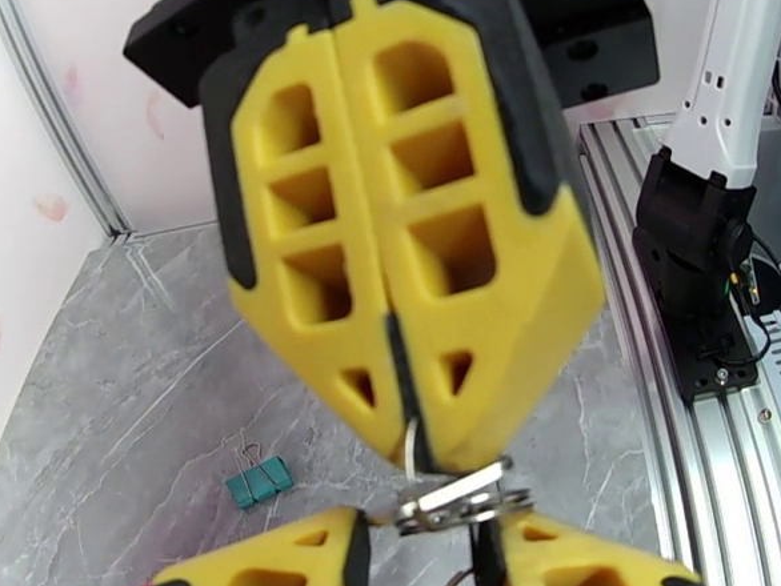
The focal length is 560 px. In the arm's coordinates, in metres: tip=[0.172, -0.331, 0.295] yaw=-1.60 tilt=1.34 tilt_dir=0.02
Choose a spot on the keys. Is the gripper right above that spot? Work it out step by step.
Keys: at (456, 502)
Going straight down, the gripper lands at: (443, 521)
Gap right in the picture ≈ 0.006 m
Gap up in the picture ≈ -0.007 m (measured in the arm's xy plane; from this camera angle, the point appears above the landing spot)
Picture right, in the arm's axes = (cos(yaw), sin(yaw)) = (cos(-1.60), sin(-1.60)) = (-0.029, -1.000)
Picture up, in the arm's axes = (-sin(yaw), cos(yaw)) = (1.000, -0.029)
Move = gap right × picture right + gap up × picture up = 0.006 × (-0.029, -1.000) + (-0.007) × (1.000, -0.029) = (-0.007, -0.006) m
Goal = tip + move = (0.172, -0.331) + (-0.007, -0.006) = (0.165, -0.337) m
Distance to move = √((-0.007)² + (-0.006)²) = 0.009 m
Lined up (within 0.02 m)? 0.009 < 0.02, so yes
